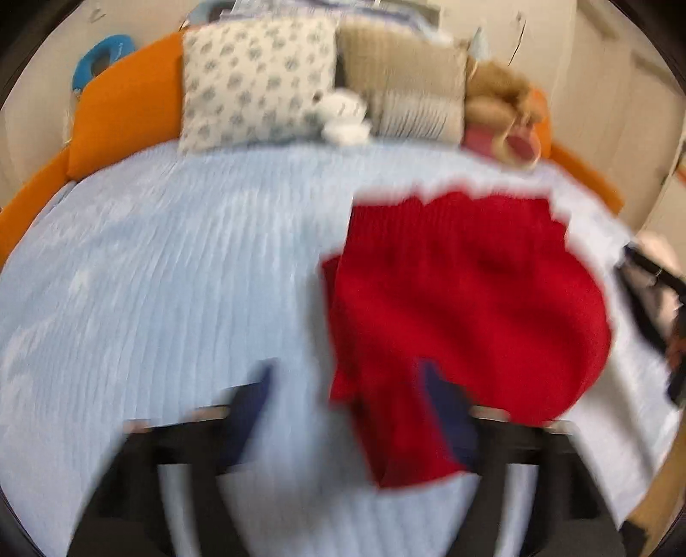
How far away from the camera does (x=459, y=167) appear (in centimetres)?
57.2

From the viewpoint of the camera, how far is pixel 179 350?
231 mm

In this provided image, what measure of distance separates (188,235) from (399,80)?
59.8 cm

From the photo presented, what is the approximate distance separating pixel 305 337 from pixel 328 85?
606 millimetres

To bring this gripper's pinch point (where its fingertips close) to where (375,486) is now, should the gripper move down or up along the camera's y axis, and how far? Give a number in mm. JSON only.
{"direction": "down", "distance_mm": 116}

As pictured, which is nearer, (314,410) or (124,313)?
(314,410)

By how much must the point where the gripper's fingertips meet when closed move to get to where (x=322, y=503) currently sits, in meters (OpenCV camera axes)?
(-0.016, 0.126, 0.026)

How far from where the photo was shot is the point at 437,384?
0.300 ft

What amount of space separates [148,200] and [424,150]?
66.6cm

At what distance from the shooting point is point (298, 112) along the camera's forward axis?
0.50 meters

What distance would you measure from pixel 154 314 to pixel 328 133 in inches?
19.75

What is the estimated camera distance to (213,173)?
44.5 cm

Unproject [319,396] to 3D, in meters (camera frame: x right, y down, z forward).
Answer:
(-0.021, 0.088, 0.214)

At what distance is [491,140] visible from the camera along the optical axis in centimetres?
62.9

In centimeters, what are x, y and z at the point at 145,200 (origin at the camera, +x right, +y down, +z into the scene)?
(-38.6, -18.2, 38.4)

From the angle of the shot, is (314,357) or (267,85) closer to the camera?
(314,357)

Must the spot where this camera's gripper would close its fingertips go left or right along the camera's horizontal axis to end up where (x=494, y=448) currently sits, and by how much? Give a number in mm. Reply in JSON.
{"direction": "right", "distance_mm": 42}

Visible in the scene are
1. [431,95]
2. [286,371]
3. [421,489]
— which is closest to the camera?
[421,489]

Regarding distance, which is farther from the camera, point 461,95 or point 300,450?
point 461,95

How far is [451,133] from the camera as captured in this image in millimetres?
640

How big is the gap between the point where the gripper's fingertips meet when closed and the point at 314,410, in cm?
10.1

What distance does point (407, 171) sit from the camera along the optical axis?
50.2 centimetres

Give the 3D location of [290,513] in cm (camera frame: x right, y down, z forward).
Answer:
(-4.1, 16.9, 14.8)

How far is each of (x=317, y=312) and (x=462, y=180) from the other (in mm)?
481

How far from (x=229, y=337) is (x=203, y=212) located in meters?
0.24

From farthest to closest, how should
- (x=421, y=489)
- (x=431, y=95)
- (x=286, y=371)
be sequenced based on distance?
(x=431, y=95), (x=286, y=371), (x=421, y=489)

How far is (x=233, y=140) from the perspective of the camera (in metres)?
0.51
